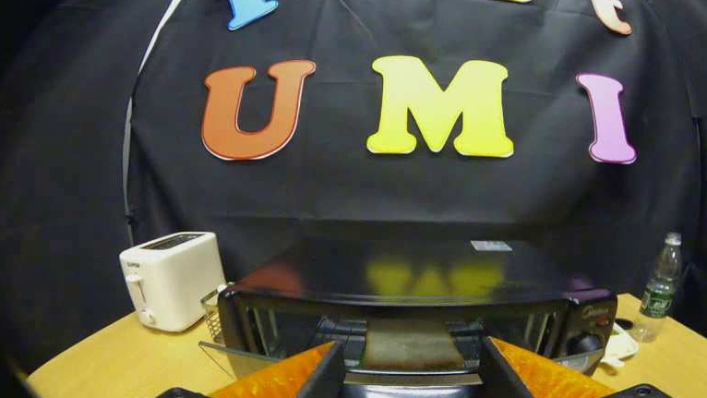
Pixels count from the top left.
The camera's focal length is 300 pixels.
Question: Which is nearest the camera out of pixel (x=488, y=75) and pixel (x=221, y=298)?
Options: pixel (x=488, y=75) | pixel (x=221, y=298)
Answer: pixel (x=221, y=298)

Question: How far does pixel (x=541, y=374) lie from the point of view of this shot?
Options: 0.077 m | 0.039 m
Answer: 0.077 m

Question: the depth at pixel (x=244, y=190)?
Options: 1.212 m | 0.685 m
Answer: 0.685 m

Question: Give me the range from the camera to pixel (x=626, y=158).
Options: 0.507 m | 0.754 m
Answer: 0.507 m

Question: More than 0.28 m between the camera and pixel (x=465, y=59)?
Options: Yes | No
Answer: Yes

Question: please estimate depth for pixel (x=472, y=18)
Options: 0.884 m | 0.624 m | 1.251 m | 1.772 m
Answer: 0.624 m

